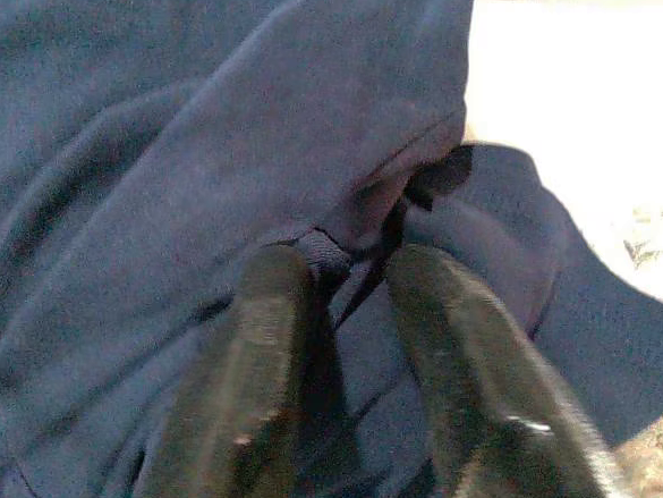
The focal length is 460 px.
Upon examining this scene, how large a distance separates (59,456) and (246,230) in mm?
68

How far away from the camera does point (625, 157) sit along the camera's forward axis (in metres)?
0.136

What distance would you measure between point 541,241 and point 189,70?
10.0 centimetres

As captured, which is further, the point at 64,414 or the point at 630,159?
the point at 630,159

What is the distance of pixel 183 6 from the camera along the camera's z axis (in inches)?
4.87

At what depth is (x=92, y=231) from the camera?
10.6 centimetres

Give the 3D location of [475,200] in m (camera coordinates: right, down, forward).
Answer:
(0.036, -0.012, 0.117)

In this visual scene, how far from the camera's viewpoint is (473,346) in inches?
2.59

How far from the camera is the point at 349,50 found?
4.42 inches

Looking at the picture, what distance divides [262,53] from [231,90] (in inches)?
0.45

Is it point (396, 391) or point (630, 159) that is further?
point (630, 159)

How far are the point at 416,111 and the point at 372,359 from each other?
59 millimetres

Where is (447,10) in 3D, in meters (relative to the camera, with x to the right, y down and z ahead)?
(0.029, -0.059, 0.114)

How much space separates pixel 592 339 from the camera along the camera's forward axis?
4.14 inches

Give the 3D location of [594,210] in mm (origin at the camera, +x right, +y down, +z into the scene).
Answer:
(76, -11, 134)

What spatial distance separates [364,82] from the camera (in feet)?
0.365

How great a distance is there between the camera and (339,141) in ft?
0.354

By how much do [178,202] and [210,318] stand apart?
28 mm

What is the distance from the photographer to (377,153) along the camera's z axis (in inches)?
4.21

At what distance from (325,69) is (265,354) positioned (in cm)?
7.5

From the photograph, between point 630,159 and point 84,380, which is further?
point 630,159
